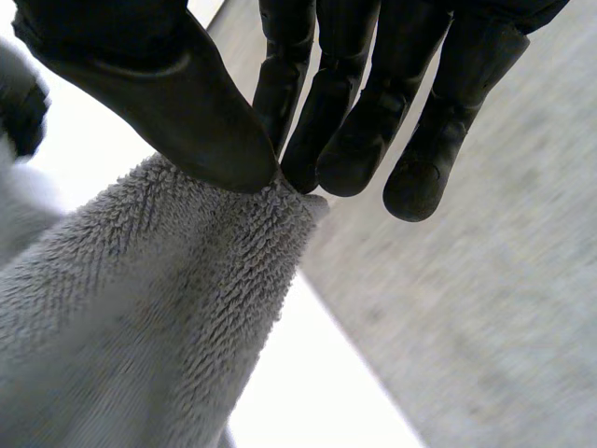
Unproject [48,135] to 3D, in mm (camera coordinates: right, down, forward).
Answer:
(-405, -139, 596)

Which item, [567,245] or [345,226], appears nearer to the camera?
[567,245]

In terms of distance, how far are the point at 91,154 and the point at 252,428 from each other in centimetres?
50.4

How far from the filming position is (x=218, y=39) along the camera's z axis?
35.90 inches

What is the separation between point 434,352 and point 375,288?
13.7cm

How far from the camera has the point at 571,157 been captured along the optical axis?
50.7cm

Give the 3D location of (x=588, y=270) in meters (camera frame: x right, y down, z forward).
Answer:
(0.392, 0.066, 0.487)

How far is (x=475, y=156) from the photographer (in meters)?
0.576

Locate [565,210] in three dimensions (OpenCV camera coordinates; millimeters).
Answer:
(376, -15, 506)

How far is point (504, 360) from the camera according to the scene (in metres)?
0.535

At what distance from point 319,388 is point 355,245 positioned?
0.252 meters

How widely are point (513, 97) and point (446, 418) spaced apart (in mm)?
507

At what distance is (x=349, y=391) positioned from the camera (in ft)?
1.913

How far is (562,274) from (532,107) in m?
0.245

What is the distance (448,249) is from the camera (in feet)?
1.932

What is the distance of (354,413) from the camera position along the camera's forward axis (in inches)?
21.97

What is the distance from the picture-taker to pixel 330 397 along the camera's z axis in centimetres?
55.6

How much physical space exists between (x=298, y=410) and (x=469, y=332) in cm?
28.4

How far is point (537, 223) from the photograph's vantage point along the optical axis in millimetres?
524

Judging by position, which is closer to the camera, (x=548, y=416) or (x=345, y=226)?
(x=548, y=416)
